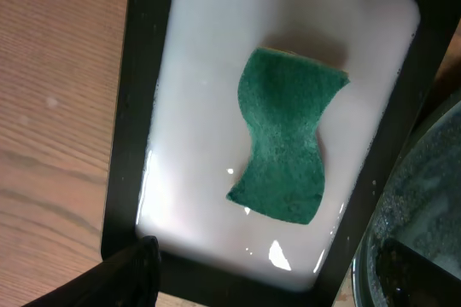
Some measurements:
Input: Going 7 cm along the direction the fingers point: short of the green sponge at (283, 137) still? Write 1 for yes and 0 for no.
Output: 1
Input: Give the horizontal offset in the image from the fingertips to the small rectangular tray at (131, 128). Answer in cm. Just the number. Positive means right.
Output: -10.1
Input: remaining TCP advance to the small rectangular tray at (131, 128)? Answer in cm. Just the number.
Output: 11.9
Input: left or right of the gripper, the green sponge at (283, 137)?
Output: right
